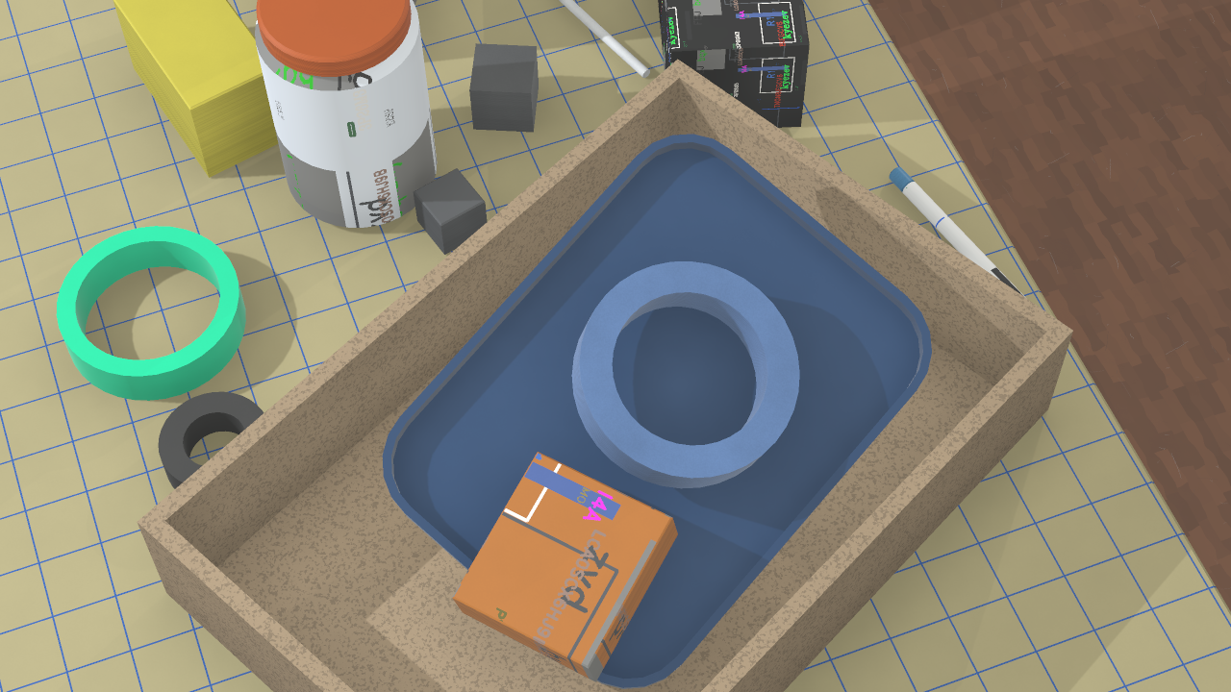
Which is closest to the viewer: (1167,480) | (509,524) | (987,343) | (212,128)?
(509,524)

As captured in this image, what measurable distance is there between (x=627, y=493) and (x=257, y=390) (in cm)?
21.6

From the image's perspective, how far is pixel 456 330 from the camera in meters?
1.103

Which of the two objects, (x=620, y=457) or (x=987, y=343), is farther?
(x=987, y=343)

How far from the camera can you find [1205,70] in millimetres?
2023

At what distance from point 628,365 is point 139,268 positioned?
29.2 cm

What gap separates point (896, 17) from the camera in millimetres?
2063

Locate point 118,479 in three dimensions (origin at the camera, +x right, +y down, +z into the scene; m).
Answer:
(-0.255, 0.068, 1.085)

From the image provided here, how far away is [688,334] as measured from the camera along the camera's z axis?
3.441 ft

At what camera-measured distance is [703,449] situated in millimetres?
1002

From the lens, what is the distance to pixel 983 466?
1.065 meters

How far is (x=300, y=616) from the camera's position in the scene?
3.409ft

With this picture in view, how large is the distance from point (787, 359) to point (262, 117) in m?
0.347

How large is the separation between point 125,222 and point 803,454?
0.407 meters

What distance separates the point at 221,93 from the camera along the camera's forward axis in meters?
1.144

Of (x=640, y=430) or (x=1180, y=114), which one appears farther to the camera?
(x=1180, y=114)

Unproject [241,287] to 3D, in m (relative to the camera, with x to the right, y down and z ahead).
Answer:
(-0.203, -0.032, 1.149)
